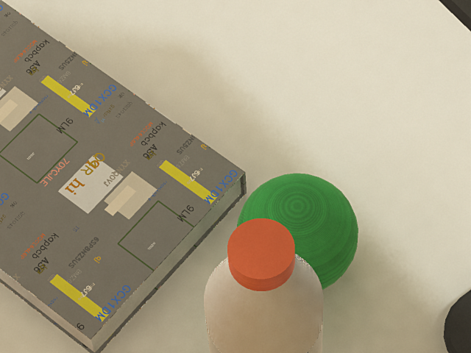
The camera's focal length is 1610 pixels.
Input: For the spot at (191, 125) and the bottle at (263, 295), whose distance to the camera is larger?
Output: spot at (191, 125)
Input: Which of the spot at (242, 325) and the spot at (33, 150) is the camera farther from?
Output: spot at (33, 150)
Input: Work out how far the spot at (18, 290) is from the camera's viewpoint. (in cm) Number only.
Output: 90.0
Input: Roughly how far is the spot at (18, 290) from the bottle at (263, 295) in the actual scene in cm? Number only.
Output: 22.3
